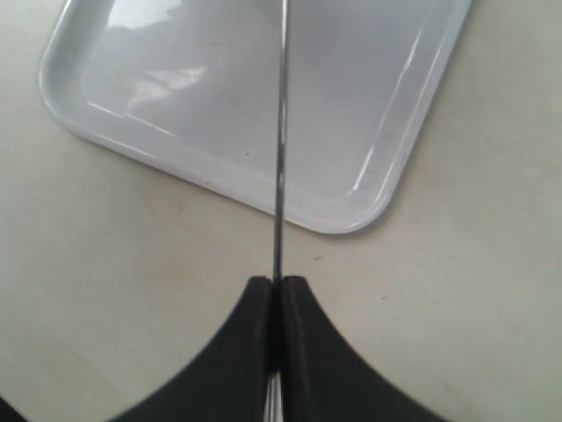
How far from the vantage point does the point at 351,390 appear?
0.07 metres

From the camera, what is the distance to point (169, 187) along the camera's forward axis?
225 millimetres

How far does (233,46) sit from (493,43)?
0.436 feet

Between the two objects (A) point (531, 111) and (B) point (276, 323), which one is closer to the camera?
(B) point (276, 323)

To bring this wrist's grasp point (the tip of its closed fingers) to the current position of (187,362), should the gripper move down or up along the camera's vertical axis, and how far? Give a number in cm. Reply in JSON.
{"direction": "down", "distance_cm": 5.3}

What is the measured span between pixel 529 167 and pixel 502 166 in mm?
13

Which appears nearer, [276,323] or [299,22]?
[276,323]

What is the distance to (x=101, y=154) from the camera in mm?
228

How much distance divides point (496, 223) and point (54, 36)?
244mm

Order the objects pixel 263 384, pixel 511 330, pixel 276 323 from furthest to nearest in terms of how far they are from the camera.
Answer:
pixel 511 330
pixel 276 323
pixel 263 384

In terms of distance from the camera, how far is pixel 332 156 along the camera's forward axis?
0.725ft

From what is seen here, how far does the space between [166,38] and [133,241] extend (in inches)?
4.24

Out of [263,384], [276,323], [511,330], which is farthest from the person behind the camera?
[511,330]

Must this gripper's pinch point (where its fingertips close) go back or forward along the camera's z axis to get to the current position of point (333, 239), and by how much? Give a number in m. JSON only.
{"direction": "forward", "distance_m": 0.100}

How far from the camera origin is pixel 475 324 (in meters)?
0.21

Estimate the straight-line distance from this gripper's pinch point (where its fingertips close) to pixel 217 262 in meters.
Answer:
0.11

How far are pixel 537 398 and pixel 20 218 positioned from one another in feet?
0.90

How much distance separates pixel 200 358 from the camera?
0.08 m

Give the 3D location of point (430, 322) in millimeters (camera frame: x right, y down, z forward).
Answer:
(75, 64, 216)

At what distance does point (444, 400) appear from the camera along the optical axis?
0.21 meters

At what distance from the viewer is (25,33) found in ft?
0.77

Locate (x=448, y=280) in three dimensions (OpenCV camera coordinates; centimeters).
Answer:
(8.4, 4.3, 21.7)

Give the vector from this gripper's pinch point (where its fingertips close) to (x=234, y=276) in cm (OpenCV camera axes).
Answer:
(-2.3, 1.1, 10.1)

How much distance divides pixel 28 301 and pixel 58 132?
0.09 meters

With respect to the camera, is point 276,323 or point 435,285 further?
point 435,285

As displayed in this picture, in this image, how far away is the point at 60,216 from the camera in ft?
0.74

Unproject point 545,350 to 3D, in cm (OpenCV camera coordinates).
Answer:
(13.0, 7.7, 21.3)
